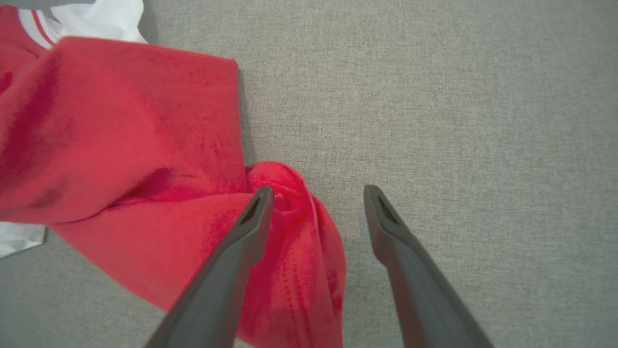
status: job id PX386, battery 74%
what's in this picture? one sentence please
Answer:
a rumpled red piece of fabric with some white material by it lies on a grey woven surface, with two dark gripper fingers reaching in from the bottom.
Estimate the distance that separates the point at column 231, row 145 and the garment seen at column 120, row 135. Report lengths in centimeters. Just the number.
Answer:
5
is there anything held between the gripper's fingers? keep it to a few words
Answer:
nothing held, fingers are open
Report the depth value at the point at column 381, row 57. Report lengths in centimeters. Just the number.
Answer:
18
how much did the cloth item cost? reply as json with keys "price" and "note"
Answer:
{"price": null, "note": "can't tell the price from a photo"}
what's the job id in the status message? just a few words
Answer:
job id is PX386
